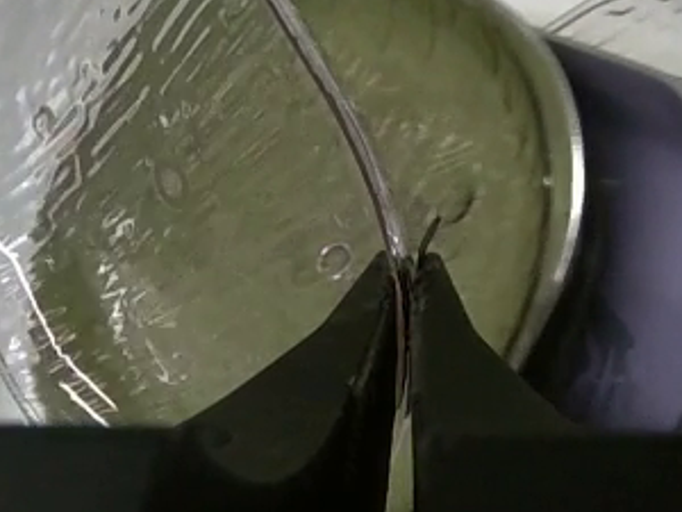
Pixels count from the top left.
Input: Is it the point at (17, 296) or the point at (585, 249) that's closer to the camera? Use a full sentence.
Output: Comparing how far the point at (17, 296) and the point at (585, 249) are from the camera, the nearer is the point at (585, 249).
Input: Is it the point at (237, 162) or the point at (528, 492) that's closer to the camera? Use a full sentence.
Output: Comparing how far the point at (237, 162) and the point at (528, 492) are from the camera, the nearer is the point at (528, 492).
Input: Guess how far the point at (230, 278) is from the lens. Measure in cm. Use a full sentence.
Output: From the lens, the point at (230, 278) is about 18.0 cm away.
Input: what is distance of the point at (251, 356) to the camera
Measure in cm. Use a full sentence.
Output: The point at (251, 356) is at a depth of 17.9 cm.
Input: The point at (55, 372) from the point at (585, 249), distance? Measure in cm. Use a full sentence.
Output: The point at (585, 249) lies at a distance from the point at (55, 372) of about 11.6 cm.
